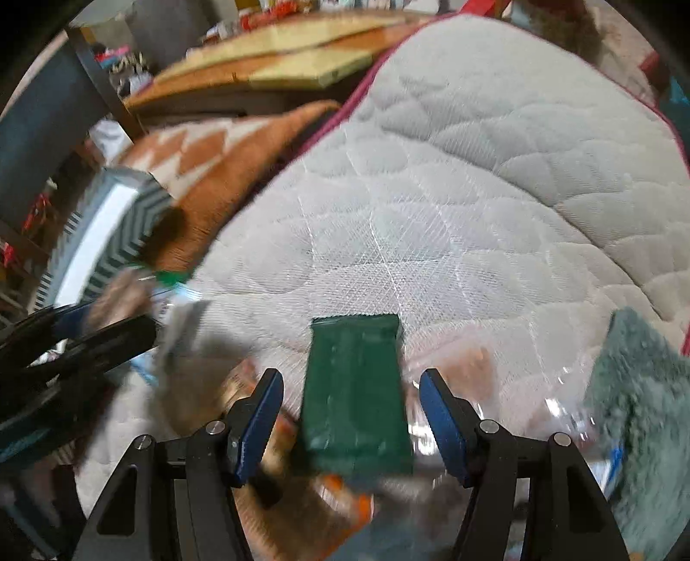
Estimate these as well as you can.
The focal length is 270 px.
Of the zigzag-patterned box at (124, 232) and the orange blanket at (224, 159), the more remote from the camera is the orange blanket.
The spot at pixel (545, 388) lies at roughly 14.6 cm from the camera.
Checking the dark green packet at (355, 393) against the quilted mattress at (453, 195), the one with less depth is the dark green packet.
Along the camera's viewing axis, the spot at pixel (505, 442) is 6.4 cm out.
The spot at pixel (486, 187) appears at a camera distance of 20.5 cm.
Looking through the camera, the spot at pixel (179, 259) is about 19.1 cm away.
